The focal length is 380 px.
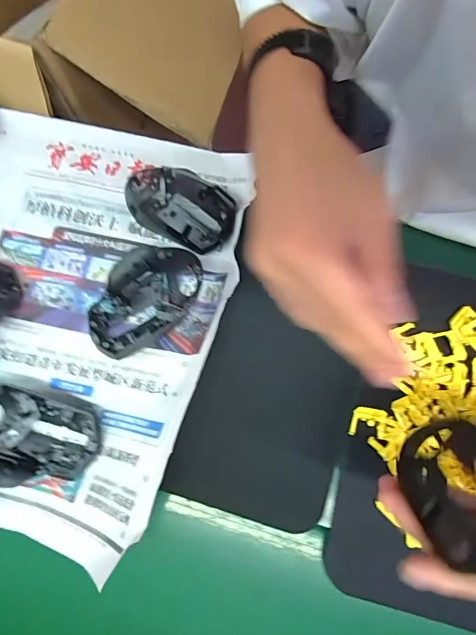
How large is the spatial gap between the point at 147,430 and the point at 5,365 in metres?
0.146

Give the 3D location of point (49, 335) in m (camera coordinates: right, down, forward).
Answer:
(-0.176, 0.017, 0.353)

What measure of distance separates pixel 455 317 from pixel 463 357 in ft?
0.126

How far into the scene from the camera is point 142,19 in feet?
1.621

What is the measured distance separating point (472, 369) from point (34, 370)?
1.307 ft

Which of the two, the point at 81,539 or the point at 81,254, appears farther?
the point at 81,254

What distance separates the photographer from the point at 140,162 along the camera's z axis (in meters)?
0.394

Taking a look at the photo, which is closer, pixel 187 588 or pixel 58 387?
pixel 58 387

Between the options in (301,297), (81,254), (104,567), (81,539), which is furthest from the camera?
(81,254)

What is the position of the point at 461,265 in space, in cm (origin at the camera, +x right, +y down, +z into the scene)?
(22.1, -5.1, 37.4)

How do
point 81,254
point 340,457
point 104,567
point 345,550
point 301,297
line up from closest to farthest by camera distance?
point 301,297 → point 104,567 → point 340,457 → point 81,254 → point 345,550

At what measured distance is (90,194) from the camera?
386 millimetres

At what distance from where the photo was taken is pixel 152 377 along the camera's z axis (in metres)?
0.341

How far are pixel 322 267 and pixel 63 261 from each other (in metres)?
0.285

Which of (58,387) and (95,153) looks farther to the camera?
(95,153)

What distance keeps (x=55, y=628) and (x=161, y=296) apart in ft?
1.041

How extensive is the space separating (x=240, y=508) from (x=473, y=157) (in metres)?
0.330

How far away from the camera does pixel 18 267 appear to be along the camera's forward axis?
0.369m

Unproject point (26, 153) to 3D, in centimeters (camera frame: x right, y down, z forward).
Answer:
(-22.0, -17.0, 39.4)

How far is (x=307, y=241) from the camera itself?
176mm

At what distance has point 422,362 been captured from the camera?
13.53 inches

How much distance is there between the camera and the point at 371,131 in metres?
0.258

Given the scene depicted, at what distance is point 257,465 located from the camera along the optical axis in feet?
1.112
